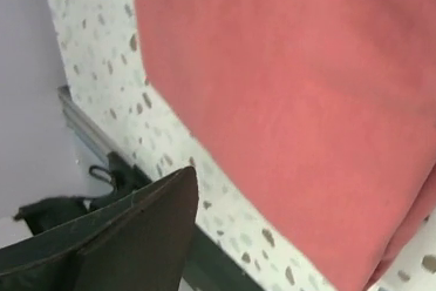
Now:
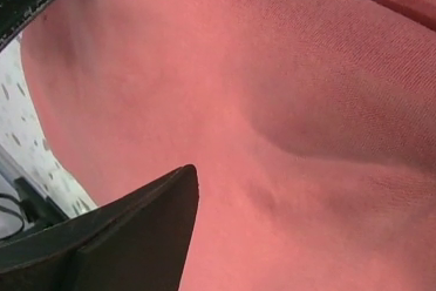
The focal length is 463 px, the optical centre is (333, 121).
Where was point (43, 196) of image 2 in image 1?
[131, 165]
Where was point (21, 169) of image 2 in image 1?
[114, 144]
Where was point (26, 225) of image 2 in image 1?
[115, 191]
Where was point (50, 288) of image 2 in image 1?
on the gripper
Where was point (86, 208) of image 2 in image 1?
[168, 162]
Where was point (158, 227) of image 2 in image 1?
on the gripper
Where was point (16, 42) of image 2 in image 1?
[126, 13]
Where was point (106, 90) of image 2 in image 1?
out of view
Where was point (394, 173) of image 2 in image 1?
out of view
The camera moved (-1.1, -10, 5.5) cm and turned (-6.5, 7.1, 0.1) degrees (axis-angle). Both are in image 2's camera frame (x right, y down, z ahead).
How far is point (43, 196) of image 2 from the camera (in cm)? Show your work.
In image 1: (131, 165)
Lens distortion: small
Corrected for the turn = (131, 165) rotated by (6.5, -7.1, -0.1) degrees = (60, 114)
Disparity in y = 114 - 196 = -82 px
Pixels from centre = 114 - 121 = -7 px
Depth = (focal length * move down - pixels from centre * move ahead) / disparity = (463 * (-10) - (-7) * 5.5) / (-82) = (-4630 - (-38.5)) / (-82) = -4591.5 / (-82) = 56.0 cm
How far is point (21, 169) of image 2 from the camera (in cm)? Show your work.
In image 1: (114, 144)
Lens distortion: too large to triangulate
Estimated depth ~ 57.5 cm
